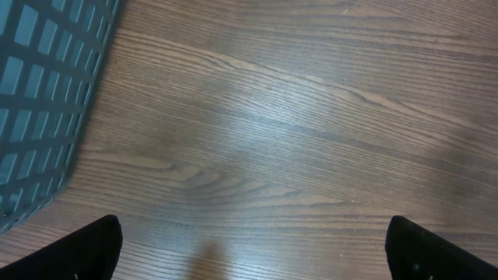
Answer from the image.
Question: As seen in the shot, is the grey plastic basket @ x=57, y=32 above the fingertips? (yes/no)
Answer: Yes.

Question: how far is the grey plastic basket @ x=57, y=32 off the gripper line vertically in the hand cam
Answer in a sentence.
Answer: Offset is 62 mm up.

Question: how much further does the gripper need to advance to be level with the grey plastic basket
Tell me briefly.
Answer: About 148 mm along the axis.

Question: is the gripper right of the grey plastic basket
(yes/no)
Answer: Yes

